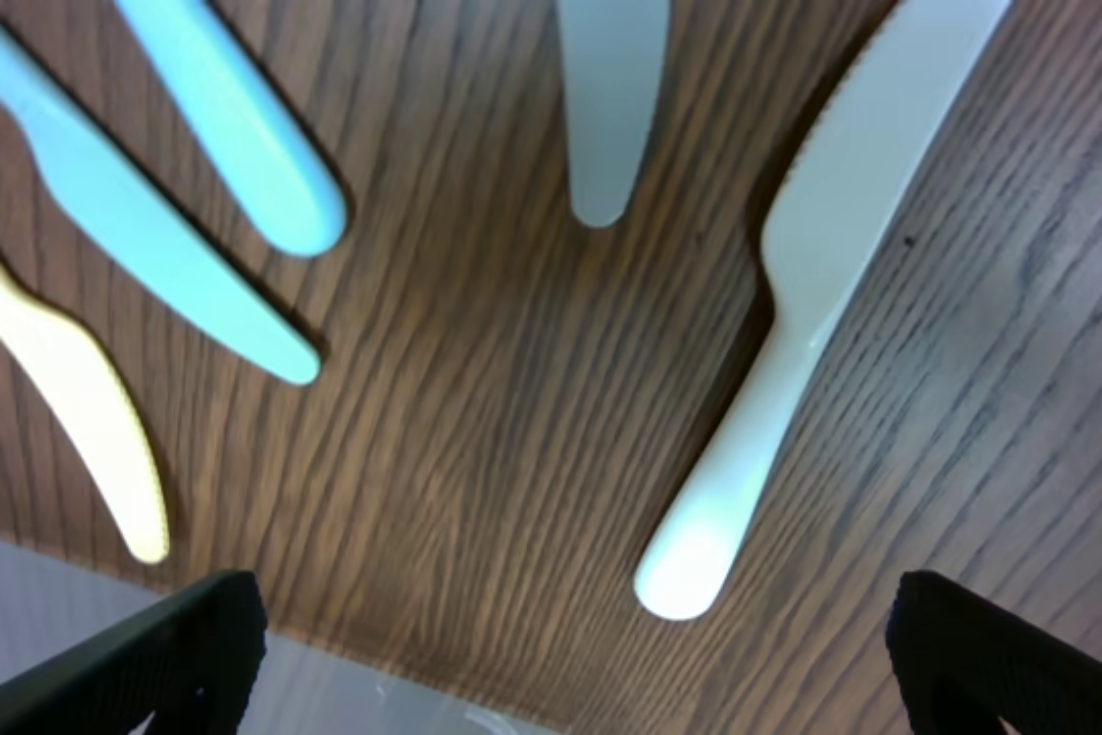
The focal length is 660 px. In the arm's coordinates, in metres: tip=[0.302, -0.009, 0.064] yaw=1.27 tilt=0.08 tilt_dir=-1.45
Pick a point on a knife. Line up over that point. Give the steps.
Knife: pixel (115, 205)
Going straight down, the gripper lands at: (589, 374)
Error right in the picture ≈ -0.109 m
Error up in the picture ≈ 0.038 m
Picture right, in the arm's axes = (cos(yaw), sin(yaw)) = (cos(1.27), sin(1.27)) = (0.296, 0.955)
Picture up, in the arm's axes = (-sin(yaw), cos(yaw)) = (-0.955, 0.296)
Move = error right × picture right + error up × picture up = -0.109 × (0.296, 0.955) + 0.038 × (-0.955, 0.296) = (-0.069, -0.093) m
New position = tip + move = (0.302, -0.009) + (-0.069, -0.093) = (0.233, -0.102) m
Distance to move = √((-0.069)² + (-0.093)²) = 0.116 m
Lined up already (within 0.02 m)? 0.116 ≥ 0.02, so no
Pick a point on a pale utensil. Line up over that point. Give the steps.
Pale utensil: pixel (56, 350)
Going straight down, the gripper lands at: (589, 374)
Error right in the picture ≈ -0.138 m
Error up in the picture ≈ 0.000 m
Picture right, in the arm's axes = (cos(yaw), sin(yaw)) = (cos(1.27), sin(1.27)) = (0.296, 0.955)
Picture up, in the arm's axes = (-sin(yaw), cos(yaw)) = (-0.955, 0.296)
Move = error right × picture right + error up × picture up = -0.138 × (0.296, 0.955) + 0.000 × (-0.955, 0.296) = (-0.041, -0.132) m
New position = tip + move = (0.302, -0.009) + (-0.041, -0.132) = (0.261, -0.141) m
Distance to move = √((-0.041)² + (-0.132)²) = 0.138 m
Lined up already (within 0.02 m)? 0.138 ≥ 0.02, so no
